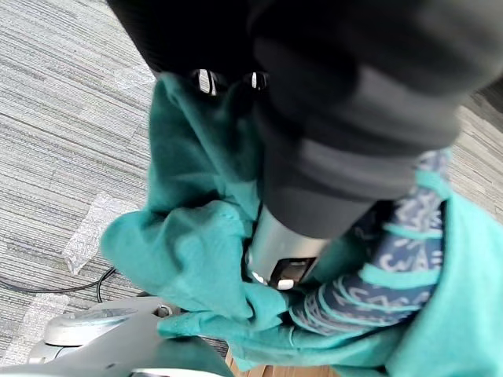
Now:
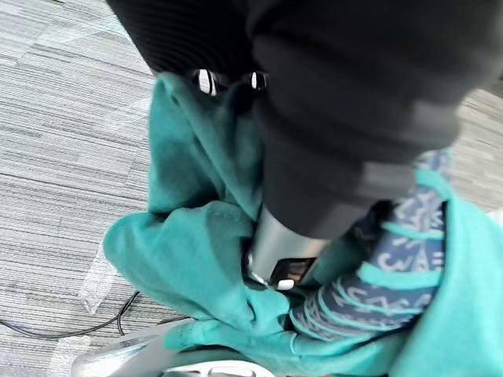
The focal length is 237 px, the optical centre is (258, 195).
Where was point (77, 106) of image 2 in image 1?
[88, 55]
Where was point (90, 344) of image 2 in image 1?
[68, 304]
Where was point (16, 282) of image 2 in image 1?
out of view
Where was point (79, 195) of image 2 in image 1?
[77, 151]
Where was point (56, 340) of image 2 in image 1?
[34, 295]
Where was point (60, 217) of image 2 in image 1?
[53, 169]
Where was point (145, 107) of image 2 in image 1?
hidden
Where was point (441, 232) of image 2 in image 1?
moved
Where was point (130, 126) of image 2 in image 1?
[141, 87]
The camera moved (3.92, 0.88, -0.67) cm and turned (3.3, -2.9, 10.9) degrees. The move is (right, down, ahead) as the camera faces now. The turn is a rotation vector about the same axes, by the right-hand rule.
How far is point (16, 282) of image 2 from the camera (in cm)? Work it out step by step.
Same point in image 1: out of view, so can't triangulate
Depth ≈ 53.8 cm
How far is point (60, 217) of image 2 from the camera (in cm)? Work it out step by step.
Same point in image 1: (53, 169)
Lens distortion: small
Corrected for the turn = (53, 169) rotated by (-3.3, 2.9, -10.9) degrees = (73, 220)
Parallax in x = 73 − 60 = 13 px
Pixels from centre = 73 − 258 = -185 px
Depth = (focal length × move right − pixels from centre × move ahead) ÷ parallax = (237 × 3.92 − (-185) × (-0.67)) ÷ 13 = (929.04 − 123.95) ÷ 13 = 805.09 ÷ 13 = 61.9 cm
